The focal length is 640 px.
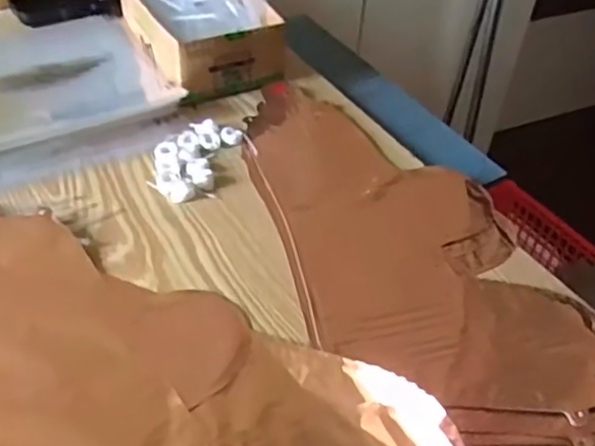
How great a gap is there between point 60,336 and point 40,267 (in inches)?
2.80

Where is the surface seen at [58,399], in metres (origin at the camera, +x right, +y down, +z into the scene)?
(-0.157, 0.118, 0.429)

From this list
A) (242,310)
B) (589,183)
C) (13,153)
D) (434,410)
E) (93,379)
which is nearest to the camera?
(434,410)

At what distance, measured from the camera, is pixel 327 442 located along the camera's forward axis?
408mm

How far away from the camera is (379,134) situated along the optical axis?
67.2 cm

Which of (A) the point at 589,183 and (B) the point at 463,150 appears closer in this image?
(B) the point at 463,150

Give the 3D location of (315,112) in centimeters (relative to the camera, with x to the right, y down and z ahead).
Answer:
(2.1, -11.7, 69.5)

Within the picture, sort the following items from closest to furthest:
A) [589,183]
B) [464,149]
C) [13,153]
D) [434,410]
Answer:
[434,410] → [13,153] → [464,149] → [589,183]

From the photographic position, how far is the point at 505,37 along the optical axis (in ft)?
4.889

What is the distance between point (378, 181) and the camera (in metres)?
0.617

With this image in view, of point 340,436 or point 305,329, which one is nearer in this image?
point 340,436

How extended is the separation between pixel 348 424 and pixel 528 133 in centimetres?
199.8

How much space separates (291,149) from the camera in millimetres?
658

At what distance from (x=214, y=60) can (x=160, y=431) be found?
16.06 inches

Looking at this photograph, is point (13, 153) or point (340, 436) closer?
point (340, 436)

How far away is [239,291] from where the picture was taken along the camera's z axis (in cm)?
50.5

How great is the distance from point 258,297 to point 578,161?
1.871 meters

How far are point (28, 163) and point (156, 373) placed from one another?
0.280 meters

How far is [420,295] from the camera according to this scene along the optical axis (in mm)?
519

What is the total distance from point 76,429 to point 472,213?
380 mm

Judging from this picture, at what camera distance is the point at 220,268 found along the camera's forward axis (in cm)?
52.4

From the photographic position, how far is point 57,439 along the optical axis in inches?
16.04

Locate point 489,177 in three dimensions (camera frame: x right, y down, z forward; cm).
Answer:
(20.8, -4.9, 68.6)
